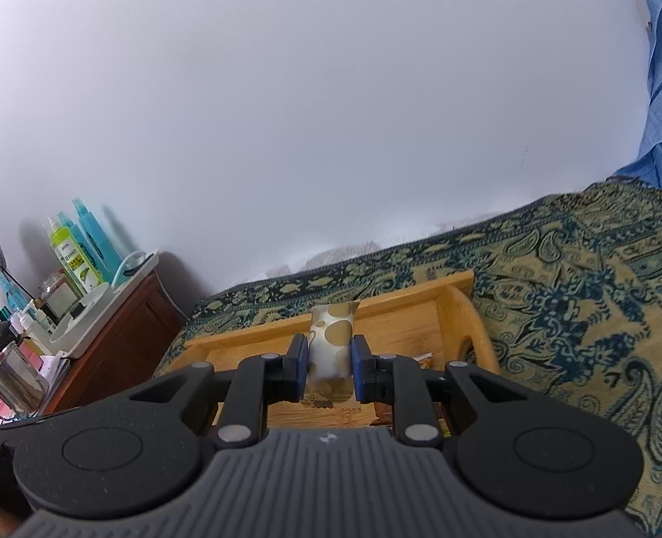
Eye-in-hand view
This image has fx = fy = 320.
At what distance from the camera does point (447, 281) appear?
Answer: about 29.4 centimeters
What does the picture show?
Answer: A black gripper holds a small white-and-gold packet above a wooden tray on a patterned cloth, with bottles and other items on a brown piece of furniture to the left.
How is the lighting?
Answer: Rather dim and uneven
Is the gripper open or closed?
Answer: The gripper is closed around an object, with its fingers held apart by it.
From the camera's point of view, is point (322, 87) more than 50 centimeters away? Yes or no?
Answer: no
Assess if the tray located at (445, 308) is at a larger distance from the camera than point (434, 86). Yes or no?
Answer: no
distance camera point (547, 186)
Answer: about 41.5 centimeters
